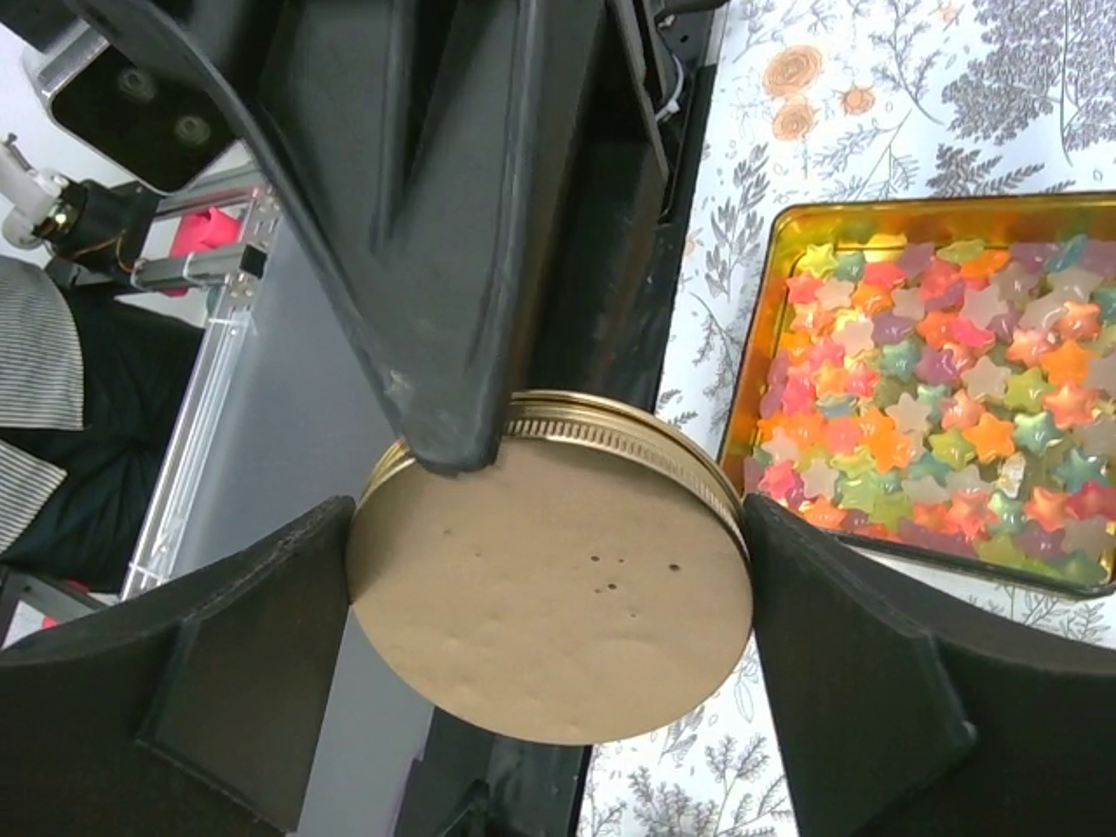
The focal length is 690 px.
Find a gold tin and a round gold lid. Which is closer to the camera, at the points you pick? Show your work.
Gold tin: at (877, 231), depth ≈ 36.7 cm
Round gold lid: at (555, 593), depth ≈ 12.6 cm
Comparison: 12.6 < 36.7
Closer to the camera: round gold lid
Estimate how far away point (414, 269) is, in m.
0.11
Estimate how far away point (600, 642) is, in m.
0.13
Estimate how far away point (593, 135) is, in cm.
13.8
